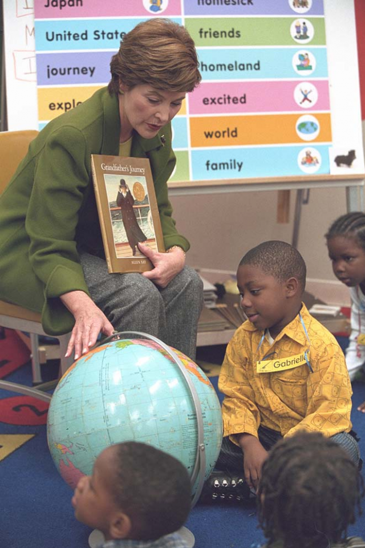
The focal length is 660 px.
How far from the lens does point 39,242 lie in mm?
2068

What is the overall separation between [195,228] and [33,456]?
285cm

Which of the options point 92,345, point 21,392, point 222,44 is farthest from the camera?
point 222,44

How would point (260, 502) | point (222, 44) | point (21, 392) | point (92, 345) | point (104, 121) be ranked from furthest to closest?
point (222, 44)
point (21, 392)
point (104, 121)
point (92, 345)
point (260, 502)

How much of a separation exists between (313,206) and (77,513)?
3.70 m

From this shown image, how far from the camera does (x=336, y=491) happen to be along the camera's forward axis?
4.07 feet

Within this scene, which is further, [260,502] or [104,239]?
[104,239]

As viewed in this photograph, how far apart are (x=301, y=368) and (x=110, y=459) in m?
0.87

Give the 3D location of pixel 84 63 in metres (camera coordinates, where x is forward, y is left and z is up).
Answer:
(3.10, 0.46, 0.99)

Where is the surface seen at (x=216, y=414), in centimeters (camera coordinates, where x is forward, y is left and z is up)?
(171, -9, -37)

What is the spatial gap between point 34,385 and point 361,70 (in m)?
2.89

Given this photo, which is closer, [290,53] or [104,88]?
[104,88]

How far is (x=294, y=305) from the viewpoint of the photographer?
2029 mm

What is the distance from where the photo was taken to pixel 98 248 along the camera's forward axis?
230cm

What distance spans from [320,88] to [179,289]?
5.23ft

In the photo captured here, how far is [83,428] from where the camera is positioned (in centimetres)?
157

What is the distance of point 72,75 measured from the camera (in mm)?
3088

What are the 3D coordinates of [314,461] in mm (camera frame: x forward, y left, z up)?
(1252, -251, -357)

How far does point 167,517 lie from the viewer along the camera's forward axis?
1.24 meters

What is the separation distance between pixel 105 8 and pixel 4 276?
156 centimetres

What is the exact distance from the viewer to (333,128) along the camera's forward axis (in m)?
3.28

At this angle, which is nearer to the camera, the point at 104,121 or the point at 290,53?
the point at 104,121

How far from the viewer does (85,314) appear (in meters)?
1.89
